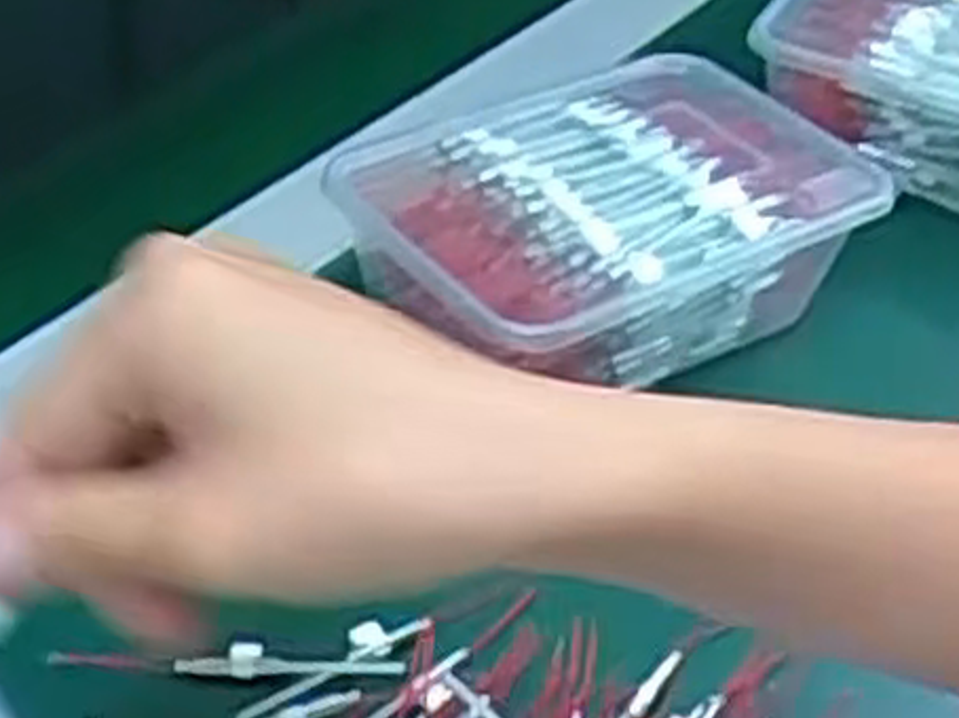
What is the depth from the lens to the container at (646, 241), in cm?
54.4
